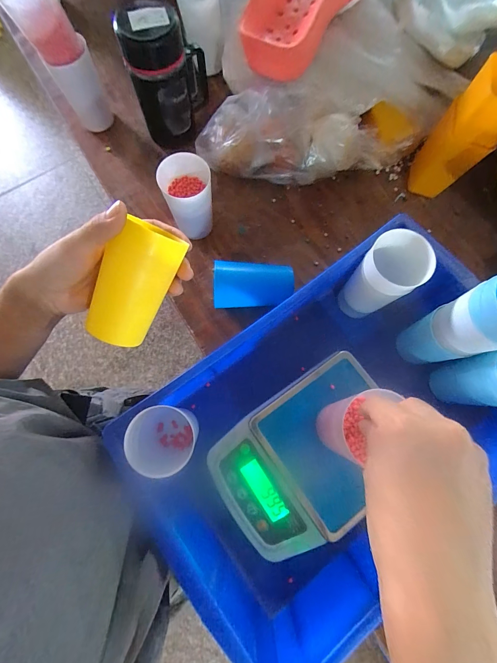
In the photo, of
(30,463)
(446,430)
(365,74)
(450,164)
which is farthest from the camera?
(365,74)

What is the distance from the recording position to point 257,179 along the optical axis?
19.03 inches

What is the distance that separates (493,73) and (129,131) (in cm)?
53.1

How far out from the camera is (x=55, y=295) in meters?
0.27

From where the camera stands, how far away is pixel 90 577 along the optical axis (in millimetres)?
178

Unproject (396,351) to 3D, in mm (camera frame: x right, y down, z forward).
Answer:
(210, 28, 423)

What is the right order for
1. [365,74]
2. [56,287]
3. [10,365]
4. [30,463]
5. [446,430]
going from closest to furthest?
[446,430], [30,463], [56,287], [10,365], [365,74]

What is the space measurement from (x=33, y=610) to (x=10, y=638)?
1.1 cm

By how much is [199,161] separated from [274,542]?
452 millimetres

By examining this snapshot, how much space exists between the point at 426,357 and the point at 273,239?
271 millimetres

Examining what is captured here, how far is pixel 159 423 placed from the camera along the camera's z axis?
14.89 inches

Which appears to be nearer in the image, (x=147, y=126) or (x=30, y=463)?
(x=30, y=463)

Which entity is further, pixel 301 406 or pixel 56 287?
pixel 301 406

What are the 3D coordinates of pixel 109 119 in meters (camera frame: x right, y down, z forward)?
(-0.253, -0.386, 0.544)

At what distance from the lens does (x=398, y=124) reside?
48.0 centimetres

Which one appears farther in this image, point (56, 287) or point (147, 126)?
point (147, 126)

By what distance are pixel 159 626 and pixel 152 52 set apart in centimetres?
67.4

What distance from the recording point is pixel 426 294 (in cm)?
37.9

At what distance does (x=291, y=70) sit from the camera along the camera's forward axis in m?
0.47

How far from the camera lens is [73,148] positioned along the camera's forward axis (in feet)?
5.79

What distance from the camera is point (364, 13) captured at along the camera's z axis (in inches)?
19.44

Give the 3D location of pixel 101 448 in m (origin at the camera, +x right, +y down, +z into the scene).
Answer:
(-0.144, 0.115, 0.294)

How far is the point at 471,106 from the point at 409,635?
522mm
